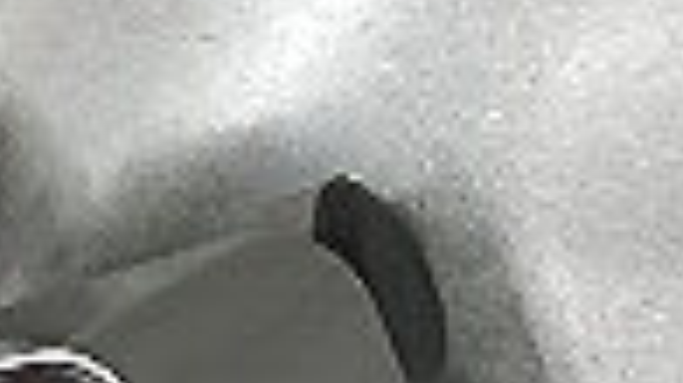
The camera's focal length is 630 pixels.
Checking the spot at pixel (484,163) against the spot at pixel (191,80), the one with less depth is the spot at pixel (484,163).
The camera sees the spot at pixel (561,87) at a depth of 37.8 cm.
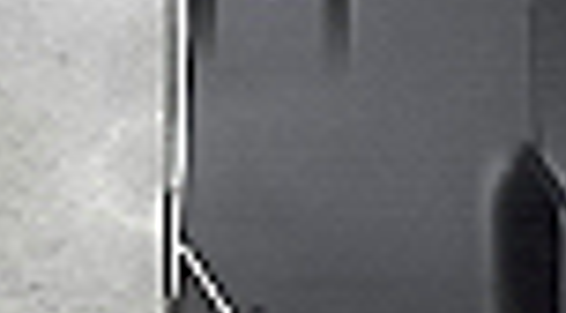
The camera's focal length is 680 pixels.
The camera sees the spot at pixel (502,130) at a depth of 42.5 cm.
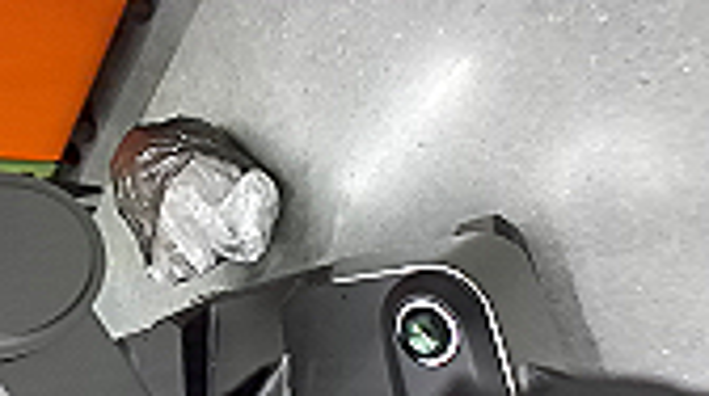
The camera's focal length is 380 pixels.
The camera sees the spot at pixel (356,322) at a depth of 36.4 cm.
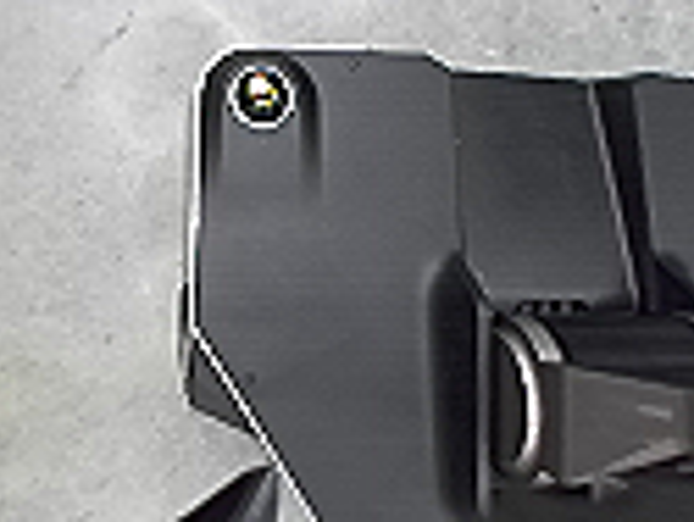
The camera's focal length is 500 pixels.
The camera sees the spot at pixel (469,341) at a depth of 40.1 cm.
